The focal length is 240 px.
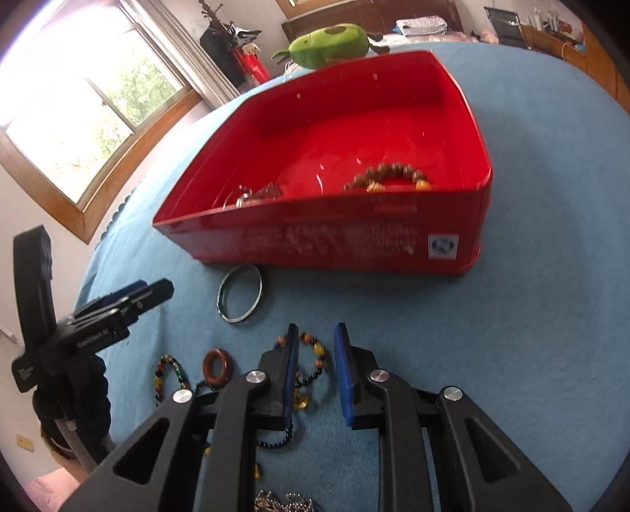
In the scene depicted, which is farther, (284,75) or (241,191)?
(284,75)

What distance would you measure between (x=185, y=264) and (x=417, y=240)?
236mm

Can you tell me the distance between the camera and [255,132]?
293mm

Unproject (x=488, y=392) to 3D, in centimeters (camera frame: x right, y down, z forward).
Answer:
(9.0, 6.4, 8.8)

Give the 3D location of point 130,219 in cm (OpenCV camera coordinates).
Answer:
(-46.6, -12.4, 47.0)

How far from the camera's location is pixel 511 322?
0.321ft

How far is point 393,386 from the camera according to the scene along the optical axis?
0.236 feet

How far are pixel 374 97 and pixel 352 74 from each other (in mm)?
40

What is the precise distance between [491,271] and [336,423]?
0.125m

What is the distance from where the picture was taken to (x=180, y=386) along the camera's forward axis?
0.170 meters

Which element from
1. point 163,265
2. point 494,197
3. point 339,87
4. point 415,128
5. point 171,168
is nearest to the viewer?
point 494,197

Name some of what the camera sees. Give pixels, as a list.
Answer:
- small coloured bead bracelet (169, 374)
- black bead strand (276, 437)

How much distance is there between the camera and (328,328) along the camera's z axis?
14.4 centimetres

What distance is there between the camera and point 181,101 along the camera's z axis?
1378mm

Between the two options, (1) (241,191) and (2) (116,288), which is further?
(2) (116,288)

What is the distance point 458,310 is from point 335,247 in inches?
3.08

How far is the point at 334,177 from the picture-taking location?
0.206 metres

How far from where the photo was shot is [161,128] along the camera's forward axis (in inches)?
50.72
